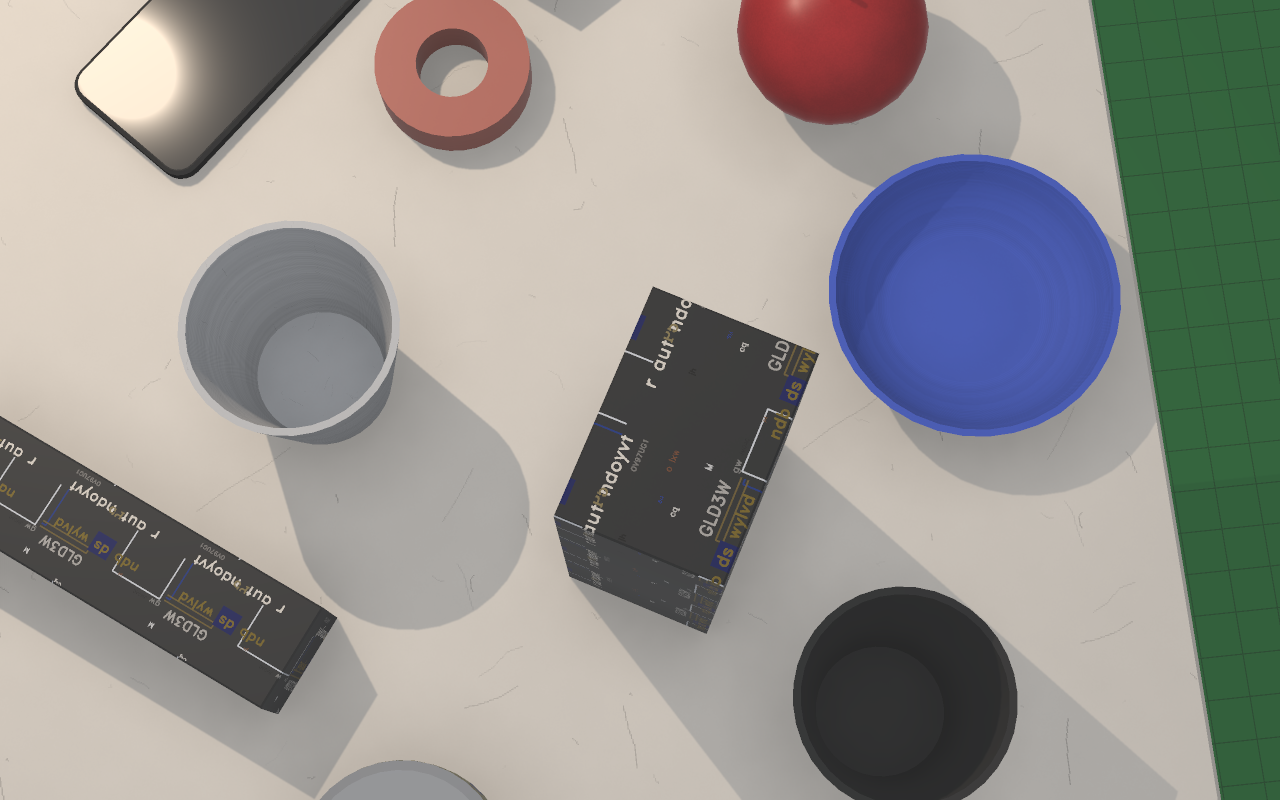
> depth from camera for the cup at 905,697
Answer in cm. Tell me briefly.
The estimated depth of the cup at 905,697 from the camera is 83.8 centimeters.
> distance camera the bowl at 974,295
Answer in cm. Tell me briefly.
The distance between the lens and the bowl at 974,295 is 87.4 centimeters.
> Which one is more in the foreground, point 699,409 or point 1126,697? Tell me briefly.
Between point 699,409 and point 1126,697, the one that comes first in depth is point 699,409.
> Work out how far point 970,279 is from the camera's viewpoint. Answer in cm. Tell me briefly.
The camera sees point 970,279 at a depth of 87.6 centimeters.
